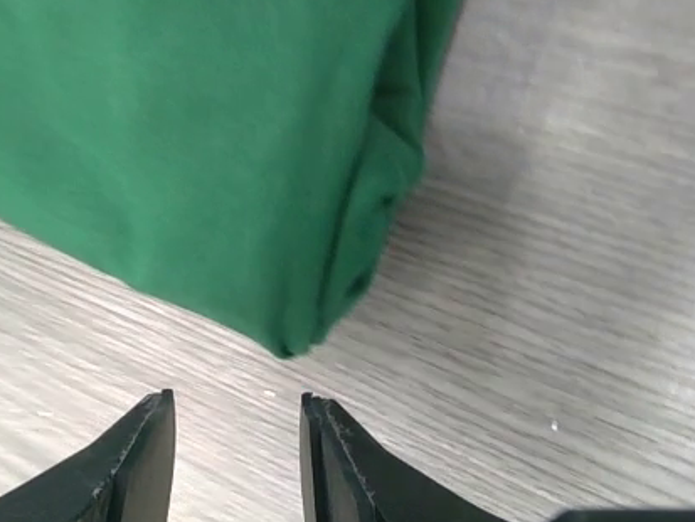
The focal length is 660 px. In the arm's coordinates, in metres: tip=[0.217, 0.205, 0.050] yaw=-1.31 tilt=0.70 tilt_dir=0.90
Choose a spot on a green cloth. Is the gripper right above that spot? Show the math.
Green cloth: at (189, 108)
Going straight down, the gripper lands at: (304, 357)
Gap right in the picture ≈ -0.011 m
Gap up in the picture ≈ 0.066 m
Picture right, in the arm's axes = (cos(yaw), sin(yaw)) = (cos(-1.31), sin(-1.31)) = (0.258, -0.966)
Picture up, in the arm's axes = (-sin(yaw), cos(yaw)) = (0.966, 0.258)
Move = gap right × picture right + gap up × picture up = -0.011 × (0.258, -0.966) + 0.066 × (0.966, 0.258) = (0.061, 0.028) m
Target = tip + move = (0.217, 0.205) + (0.061, 0.028) = (0.278, 0.233) m
Distance to move = √(0.061² + 0.028²) = 0.067 m
Lined up (within 0.02 m)? 0.067 ≥ 0.02, so no
